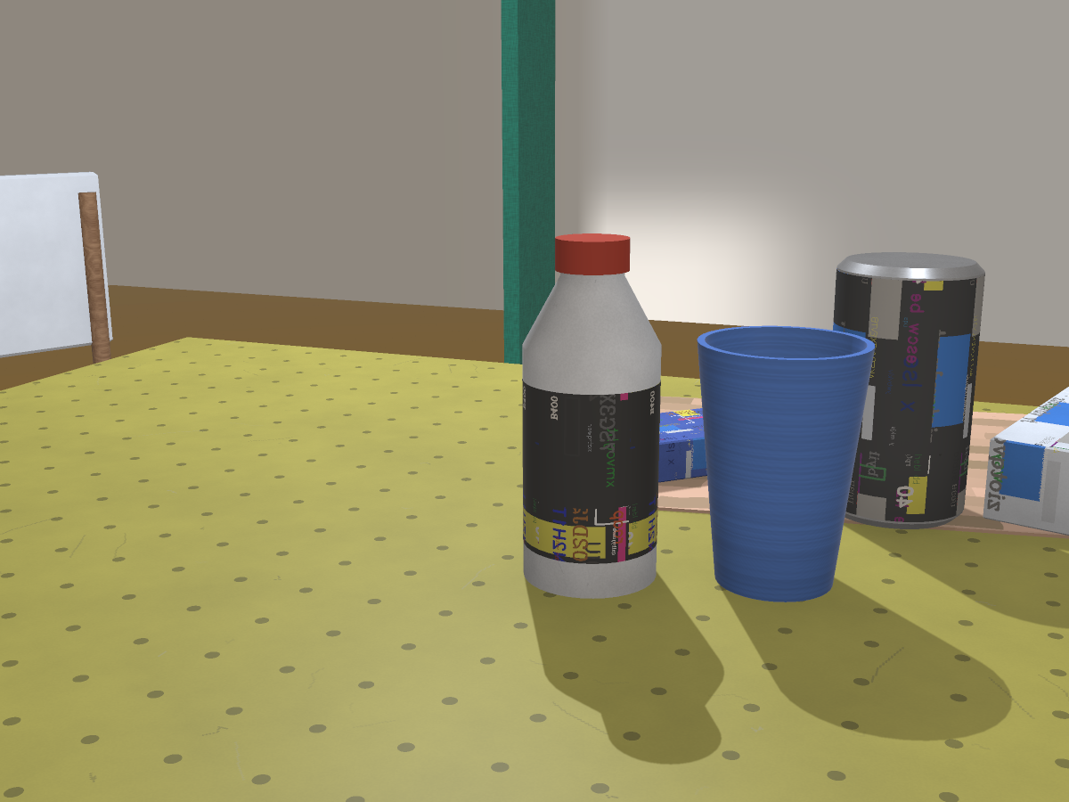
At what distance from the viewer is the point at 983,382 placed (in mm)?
4160

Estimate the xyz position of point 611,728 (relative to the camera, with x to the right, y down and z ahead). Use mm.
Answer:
(25, 105, 385)

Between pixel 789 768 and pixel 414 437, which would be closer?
pixel 789 768

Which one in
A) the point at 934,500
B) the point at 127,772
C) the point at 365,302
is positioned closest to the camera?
the point at 127,772

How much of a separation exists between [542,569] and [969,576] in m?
0.181

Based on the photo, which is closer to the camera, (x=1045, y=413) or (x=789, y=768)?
(x=789, y=768)

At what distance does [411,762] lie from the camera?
366mm

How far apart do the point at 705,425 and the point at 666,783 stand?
6.66 inches

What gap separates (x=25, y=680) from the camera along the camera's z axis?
0.418m

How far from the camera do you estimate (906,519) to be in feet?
1.813

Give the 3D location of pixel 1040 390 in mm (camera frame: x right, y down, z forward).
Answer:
(1708, -35, 4043)

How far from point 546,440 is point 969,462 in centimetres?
29.9

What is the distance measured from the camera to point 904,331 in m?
0.532

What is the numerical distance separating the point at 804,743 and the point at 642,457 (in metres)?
0.140

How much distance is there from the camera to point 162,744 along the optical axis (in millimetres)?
376

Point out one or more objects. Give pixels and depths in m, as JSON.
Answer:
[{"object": "bottle", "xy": [591, 428], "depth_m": 0.468}, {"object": "can", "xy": [912, 382], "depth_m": 0.537}]

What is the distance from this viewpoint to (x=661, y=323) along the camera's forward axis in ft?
17.348

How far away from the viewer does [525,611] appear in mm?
473
